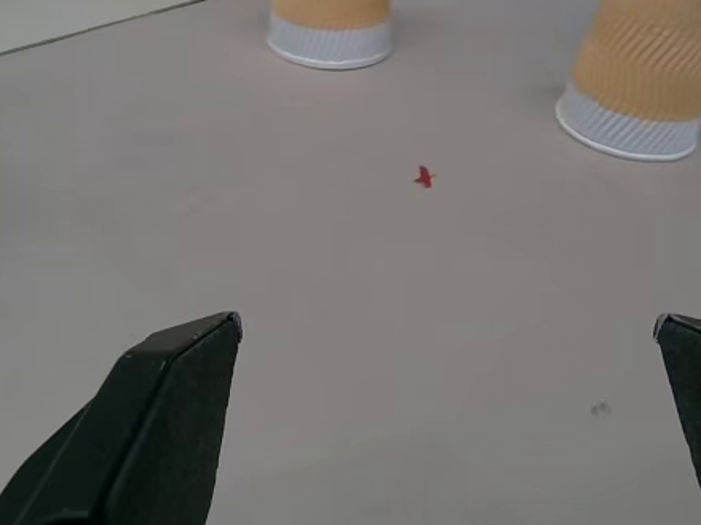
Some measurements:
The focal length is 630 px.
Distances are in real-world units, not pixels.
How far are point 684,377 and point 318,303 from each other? 0.123m or so.
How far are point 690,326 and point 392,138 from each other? 0.200m or so.
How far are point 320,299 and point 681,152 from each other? 0.188m or so.
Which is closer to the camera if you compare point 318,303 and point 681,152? Pretty sure it's point 318,303.
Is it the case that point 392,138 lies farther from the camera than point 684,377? Yes.
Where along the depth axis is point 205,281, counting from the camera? I'd estimate 0.204m.
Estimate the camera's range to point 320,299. It's 0.200m away.
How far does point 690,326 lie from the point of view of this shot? 0.091m or so.
